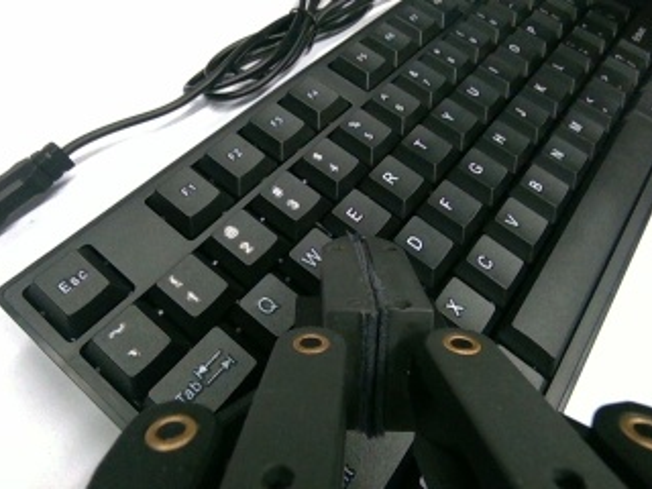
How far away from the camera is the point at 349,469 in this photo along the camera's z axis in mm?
92

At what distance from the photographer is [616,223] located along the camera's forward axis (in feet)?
0.478

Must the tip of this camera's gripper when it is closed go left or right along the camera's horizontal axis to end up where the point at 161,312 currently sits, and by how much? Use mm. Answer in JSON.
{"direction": "left", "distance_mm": 50}

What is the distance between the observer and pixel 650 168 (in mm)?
165

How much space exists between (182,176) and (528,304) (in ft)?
0.344

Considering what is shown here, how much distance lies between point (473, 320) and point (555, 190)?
0.060 m

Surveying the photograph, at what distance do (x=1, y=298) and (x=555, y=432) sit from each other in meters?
0.120

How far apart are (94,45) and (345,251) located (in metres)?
0.159

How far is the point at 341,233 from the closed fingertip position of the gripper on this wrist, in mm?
19

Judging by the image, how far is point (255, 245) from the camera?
11.9cm

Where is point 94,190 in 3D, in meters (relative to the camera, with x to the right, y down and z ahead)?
(-0.078, -0.018, 0.147)

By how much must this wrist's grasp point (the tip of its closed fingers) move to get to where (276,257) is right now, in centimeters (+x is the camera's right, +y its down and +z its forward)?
(-2.2, -0.4, 0.8)

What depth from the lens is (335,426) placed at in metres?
0.052

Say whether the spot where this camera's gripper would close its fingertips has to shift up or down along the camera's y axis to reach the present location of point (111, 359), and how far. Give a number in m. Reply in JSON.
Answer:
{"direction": "down", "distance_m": 0.019}

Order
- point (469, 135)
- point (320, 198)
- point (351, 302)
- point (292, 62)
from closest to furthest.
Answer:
point (351, 302)
point (320, 198)
point (469, 135)
point (292, 62)

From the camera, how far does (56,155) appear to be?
0.455 ft

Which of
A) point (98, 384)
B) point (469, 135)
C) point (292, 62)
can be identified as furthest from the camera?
point (292, 62)

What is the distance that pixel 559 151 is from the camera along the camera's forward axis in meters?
0.156

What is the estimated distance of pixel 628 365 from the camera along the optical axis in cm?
13.7

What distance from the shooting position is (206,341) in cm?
10.5

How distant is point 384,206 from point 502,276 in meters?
0.040

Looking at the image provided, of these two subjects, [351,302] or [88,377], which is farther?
[88,377]

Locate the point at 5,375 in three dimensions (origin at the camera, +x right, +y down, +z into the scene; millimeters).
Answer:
(-84, 34, 114)

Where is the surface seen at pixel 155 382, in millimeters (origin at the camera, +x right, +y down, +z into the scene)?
(-40, 32, 103)

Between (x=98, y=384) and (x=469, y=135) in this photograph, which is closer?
(x=98, y=384)

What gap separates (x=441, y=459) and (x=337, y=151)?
97 millimetres

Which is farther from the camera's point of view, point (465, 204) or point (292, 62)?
point (292, 62)
